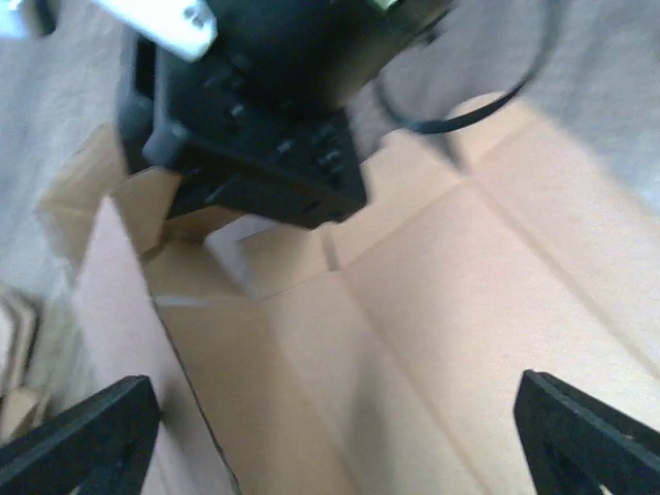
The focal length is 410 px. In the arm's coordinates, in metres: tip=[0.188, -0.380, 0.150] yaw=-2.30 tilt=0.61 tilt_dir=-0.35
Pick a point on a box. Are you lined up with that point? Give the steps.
Box: pixel (356, 371)
Spot straight below the gripper: (399, 342)
Gap right in the image: about -0.025 m
Gap up in the image: about -0.017 m
Image right, in the arm's axes = (cos(yaw), sin(yaw)) = (cos(-2.30), sin(-2.30)) = (-0.666, -0.746)
Image up, in the arm's axes = (-sin(yaw), cos(yaw)) = (0.746, -0.666)
Move = gap right * image right + gap up * image up = -0.025 * (-0.666, -0.746) + (-0.017) * (0.746, -0.666) = (0.004, 0.030) m
Goal = tip + move = (0.188, -0.380) + (0.004, 0.030) = (0.192, -0.350) m
Length of the move = sqrt(0.004^2 + 0.030^2) = 0.030 m
Lined up (within 0.02 m)? 0.030 >= 0.02, so no
